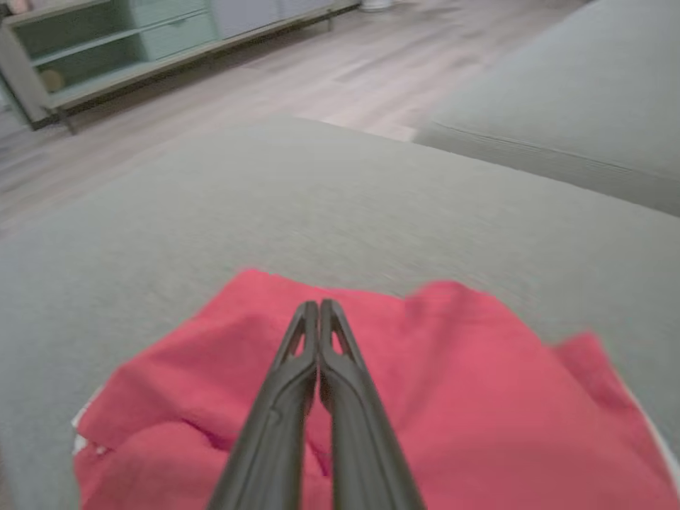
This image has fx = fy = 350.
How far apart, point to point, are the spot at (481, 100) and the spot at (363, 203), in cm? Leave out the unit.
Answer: 36.6
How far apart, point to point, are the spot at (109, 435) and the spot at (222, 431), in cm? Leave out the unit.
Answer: 8.6
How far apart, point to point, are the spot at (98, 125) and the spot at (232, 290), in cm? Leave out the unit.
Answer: 207.4
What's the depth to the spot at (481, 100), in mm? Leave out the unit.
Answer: 572
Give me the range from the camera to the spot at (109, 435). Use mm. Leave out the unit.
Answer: 186
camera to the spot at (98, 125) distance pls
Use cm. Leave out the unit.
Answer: 176.2
